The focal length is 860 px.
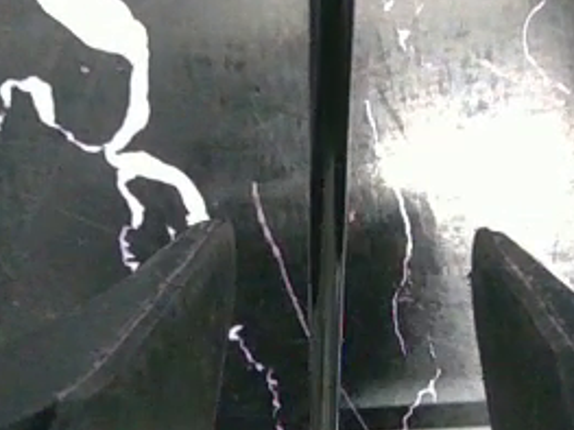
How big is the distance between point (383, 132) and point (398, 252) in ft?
0.09

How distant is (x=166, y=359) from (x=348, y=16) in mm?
102

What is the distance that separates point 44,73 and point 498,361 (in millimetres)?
112

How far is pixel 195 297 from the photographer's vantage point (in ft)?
0.39

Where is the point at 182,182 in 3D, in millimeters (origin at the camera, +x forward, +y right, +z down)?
(184, -22, -7)

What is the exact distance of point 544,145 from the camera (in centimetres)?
18.1

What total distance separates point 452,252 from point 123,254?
70 millimetres

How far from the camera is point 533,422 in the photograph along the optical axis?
11.1 centimetres

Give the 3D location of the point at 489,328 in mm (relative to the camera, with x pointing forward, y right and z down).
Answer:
(134, 32, 18)

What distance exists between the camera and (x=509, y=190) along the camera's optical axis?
0.18 metres

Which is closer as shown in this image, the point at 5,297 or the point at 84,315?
the point at 84,315

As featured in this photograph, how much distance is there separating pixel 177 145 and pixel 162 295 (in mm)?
74

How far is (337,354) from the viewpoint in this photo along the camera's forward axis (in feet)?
0.60

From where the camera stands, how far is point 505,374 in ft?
0.41

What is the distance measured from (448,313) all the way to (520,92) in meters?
0.05

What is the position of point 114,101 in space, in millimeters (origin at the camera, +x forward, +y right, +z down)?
(183, -36, -24)

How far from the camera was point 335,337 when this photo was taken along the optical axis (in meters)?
0.18

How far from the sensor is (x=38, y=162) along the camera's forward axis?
184 millimetres

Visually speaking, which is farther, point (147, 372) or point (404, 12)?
point (404, 12)

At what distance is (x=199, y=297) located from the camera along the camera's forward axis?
0.12 m
